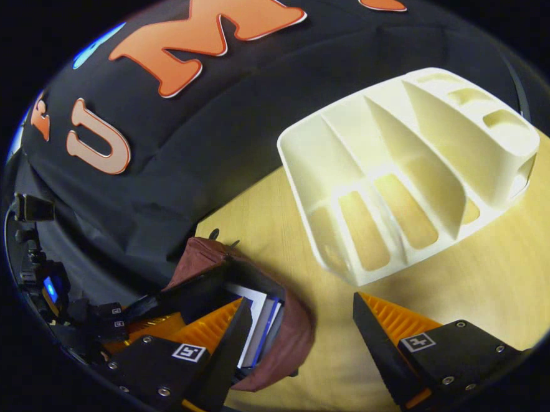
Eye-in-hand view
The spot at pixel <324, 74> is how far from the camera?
It's roughly 13.7 in from the lens.
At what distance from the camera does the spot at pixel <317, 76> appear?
Estimated at 13.9 in.
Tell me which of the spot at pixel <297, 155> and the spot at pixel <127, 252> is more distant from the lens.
Looks like the spot at pixel <127, 252>.
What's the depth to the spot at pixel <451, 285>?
It's 6.1 in away.
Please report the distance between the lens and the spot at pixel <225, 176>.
23.4 in, roughly.
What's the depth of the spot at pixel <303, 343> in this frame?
The depth is 8.8 in.
